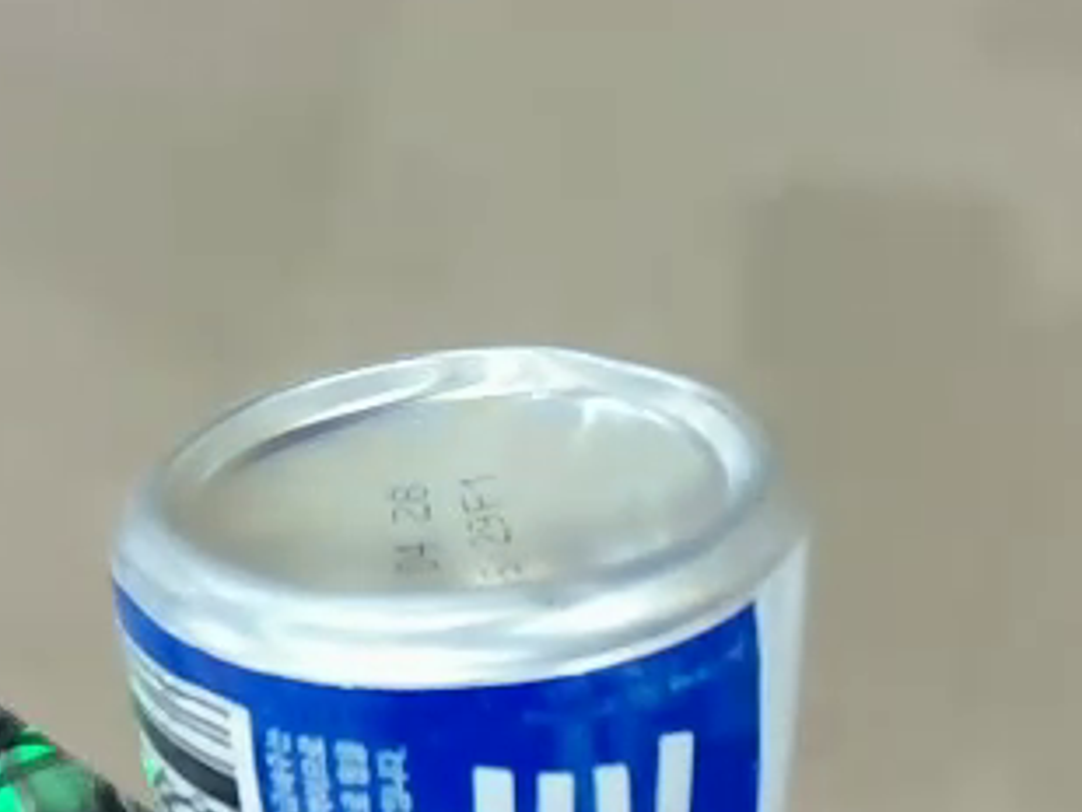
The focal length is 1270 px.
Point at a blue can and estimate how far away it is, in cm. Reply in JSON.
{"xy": [583, 698], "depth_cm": 7.5}
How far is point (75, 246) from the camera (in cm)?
31.0
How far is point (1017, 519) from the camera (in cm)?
21.9
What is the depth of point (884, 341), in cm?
22.4
